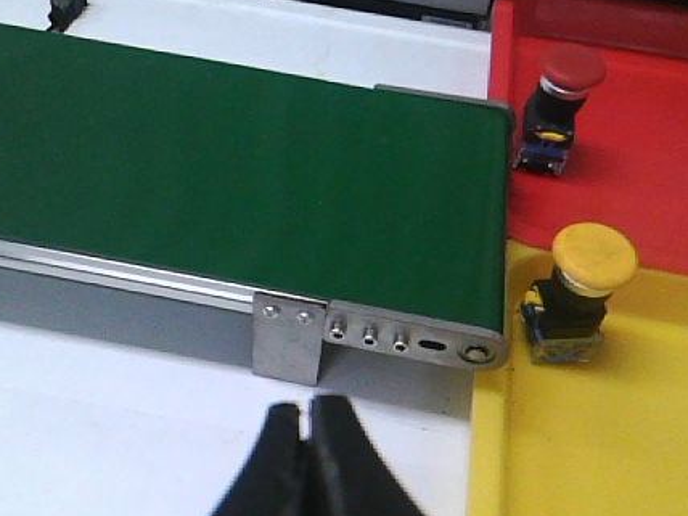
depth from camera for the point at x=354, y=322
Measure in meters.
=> 0.351 m
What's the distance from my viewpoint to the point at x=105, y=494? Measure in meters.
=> 0.354 m
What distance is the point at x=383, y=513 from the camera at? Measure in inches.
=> 3.2 in
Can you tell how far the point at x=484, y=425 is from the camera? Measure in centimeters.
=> 36.5 cm
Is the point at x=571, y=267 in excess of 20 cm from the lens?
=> Yep
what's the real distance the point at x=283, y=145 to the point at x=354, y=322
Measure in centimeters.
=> 11.0 cm
